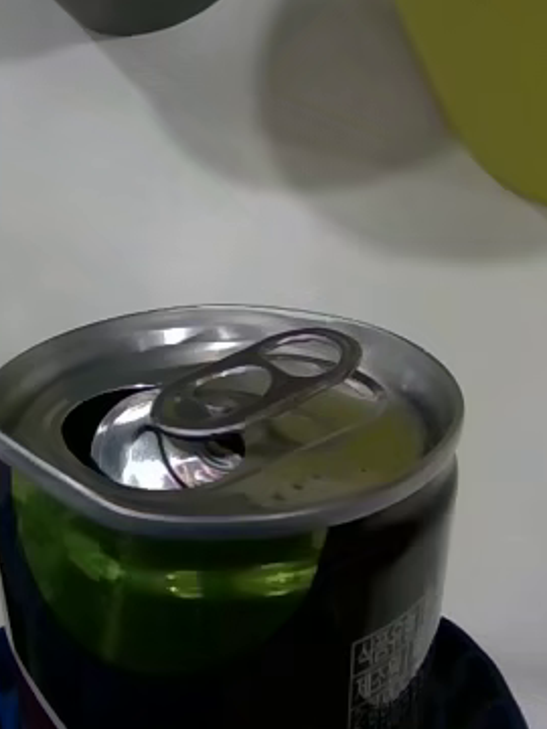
**Quick one: depth of point (456, 233)?**
13.8 inches

**What's the length of the vector from point (456, 233) to point (483, 264)?**
0.7 inches

**distance from camera to point (483, 264)?**
13.5 inches

**Kindly provide the distance between point (363, 280) and point (296, 104).**
4.1 inches

**Quick one: point (363, 280) or point (189, 116), which is farther out from the camera?**
Point (189, 116)

**Which is the more distant of point (501, 491) and point (296, 104)?**
Point (296, 104)

**I want to know how far point (466, 201) is from the camera.**
13.9 inches

